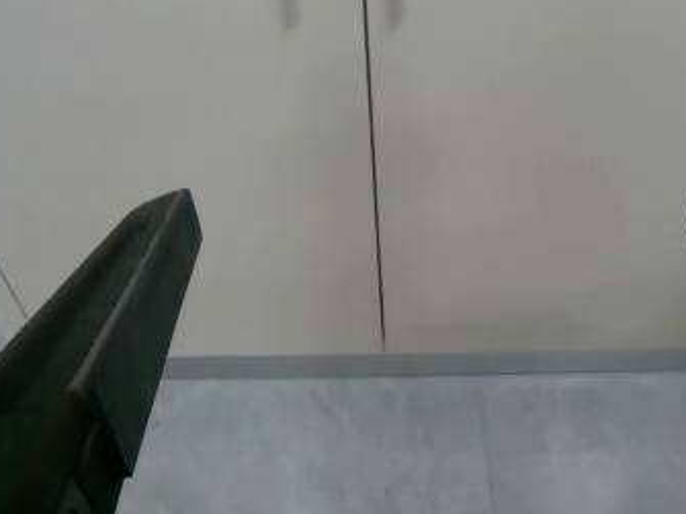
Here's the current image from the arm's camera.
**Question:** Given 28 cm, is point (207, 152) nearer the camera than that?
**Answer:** No.

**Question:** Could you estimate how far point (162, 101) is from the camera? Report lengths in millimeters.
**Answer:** 555 mm.

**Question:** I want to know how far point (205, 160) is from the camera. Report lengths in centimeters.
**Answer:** 59.5 cm.

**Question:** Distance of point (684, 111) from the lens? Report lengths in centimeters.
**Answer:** 54.1 cm.

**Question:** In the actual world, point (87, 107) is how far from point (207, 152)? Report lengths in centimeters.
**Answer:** 10.3 cm.

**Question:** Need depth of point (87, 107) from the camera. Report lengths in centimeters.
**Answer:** 56.2 cm.

